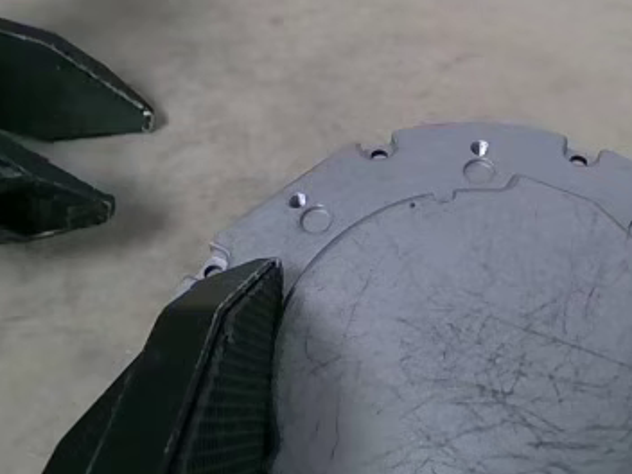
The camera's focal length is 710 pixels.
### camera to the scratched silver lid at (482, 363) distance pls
9.2 centimeters

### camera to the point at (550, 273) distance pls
9.7 centimeters

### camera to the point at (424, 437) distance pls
8.8 centimeters

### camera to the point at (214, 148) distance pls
17.8 centimeters

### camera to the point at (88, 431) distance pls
6.8 centimeters

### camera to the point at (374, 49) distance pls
18.8 centimeters

